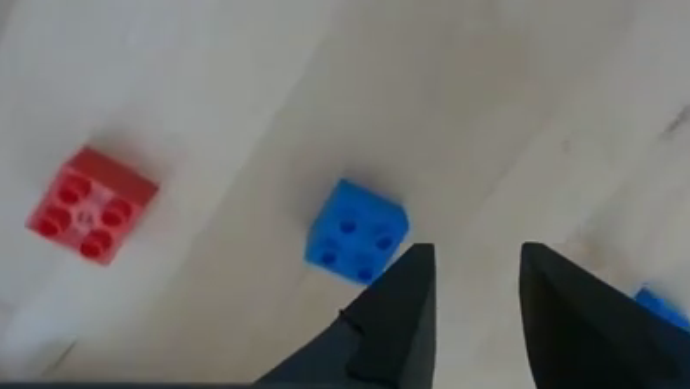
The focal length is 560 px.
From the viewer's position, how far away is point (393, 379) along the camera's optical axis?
0.240 ft

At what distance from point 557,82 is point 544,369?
0.522 feet

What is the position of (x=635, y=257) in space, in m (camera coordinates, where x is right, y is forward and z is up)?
(0.141, 0.258, -0.031)

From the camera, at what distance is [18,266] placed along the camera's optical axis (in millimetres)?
254

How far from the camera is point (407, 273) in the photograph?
9.1 centimetres

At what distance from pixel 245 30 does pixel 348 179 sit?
0.071 meters

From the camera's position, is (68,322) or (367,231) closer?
(367,231)

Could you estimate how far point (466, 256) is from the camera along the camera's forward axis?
0.255 meters

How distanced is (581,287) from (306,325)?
202 mm

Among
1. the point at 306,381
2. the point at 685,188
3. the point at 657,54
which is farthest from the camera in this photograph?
the point at 685,188

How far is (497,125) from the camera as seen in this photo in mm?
227

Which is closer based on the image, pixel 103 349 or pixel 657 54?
pixel 657 54

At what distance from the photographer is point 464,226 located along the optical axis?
0.815ft

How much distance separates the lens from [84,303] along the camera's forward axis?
0.262 meters

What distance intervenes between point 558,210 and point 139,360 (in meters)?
0.205

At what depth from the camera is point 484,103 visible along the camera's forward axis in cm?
22.3

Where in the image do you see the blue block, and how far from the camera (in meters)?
[357, 230], 0.226 meters

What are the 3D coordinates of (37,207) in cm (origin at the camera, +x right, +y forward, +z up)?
(-11.0, 21.9, -0.4)
